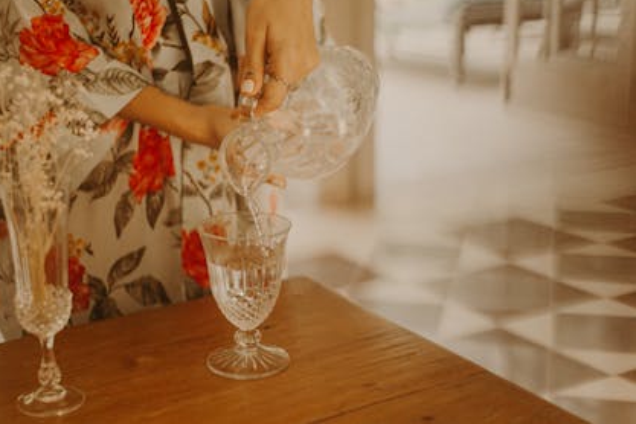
- Hey, which is nearer the camera, the glass pitcher or the tall champagne flute at <40, 284>? Answer in a sentence.
- Of the tall champagne flute at <40, 284> and the glass pitcher, the one nearer the lens is the tall champagne flute.
- Tell me whether the point at <9, 168> is closer to the camera than the point at <138, 292>. Write 1 for yes and 0 for no.
- 1
- From the camera, how far is the point at <176, 325> in centimeters? Answer in a sentence.
- The picture puts the point at <176, 325> at a depth of 126 cm.
